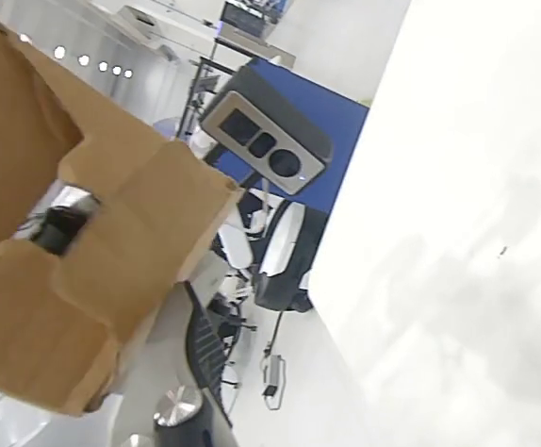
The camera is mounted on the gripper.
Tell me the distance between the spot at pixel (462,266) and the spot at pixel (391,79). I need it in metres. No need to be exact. 0.44 metres
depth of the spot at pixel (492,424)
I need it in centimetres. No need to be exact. 28 centimetres
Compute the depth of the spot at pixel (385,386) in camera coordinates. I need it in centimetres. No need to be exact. 43 centimetres
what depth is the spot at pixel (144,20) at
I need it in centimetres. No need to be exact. 621 centimetres
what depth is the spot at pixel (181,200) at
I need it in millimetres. 147 millimetres
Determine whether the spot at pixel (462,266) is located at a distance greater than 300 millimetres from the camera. yes
